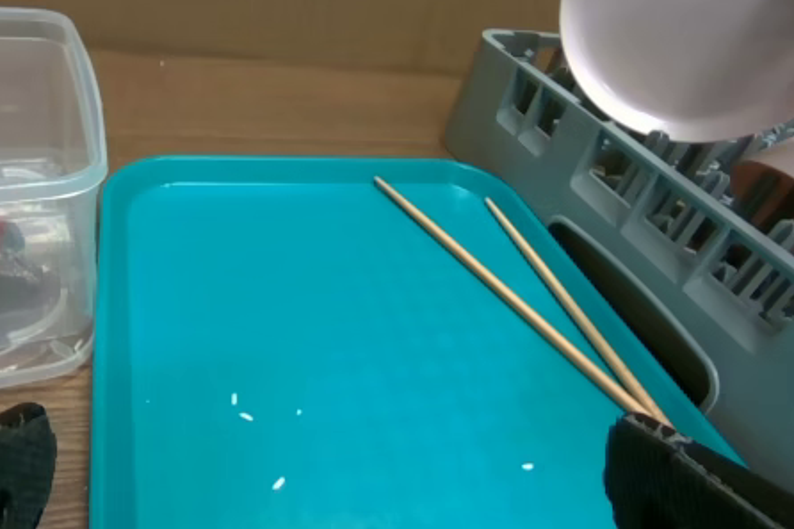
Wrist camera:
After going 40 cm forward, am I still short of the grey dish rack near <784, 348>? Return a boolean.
false
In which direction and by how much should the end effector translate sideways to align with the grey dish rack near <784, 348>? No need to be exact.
right: 22 cm
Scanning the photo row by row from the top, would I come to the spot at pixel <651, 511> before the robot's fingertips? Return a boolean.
false
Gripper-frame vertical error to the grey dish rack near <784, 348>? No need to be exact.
down: 10 cm
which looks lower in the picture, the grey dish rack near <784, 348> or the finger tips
the finger tips
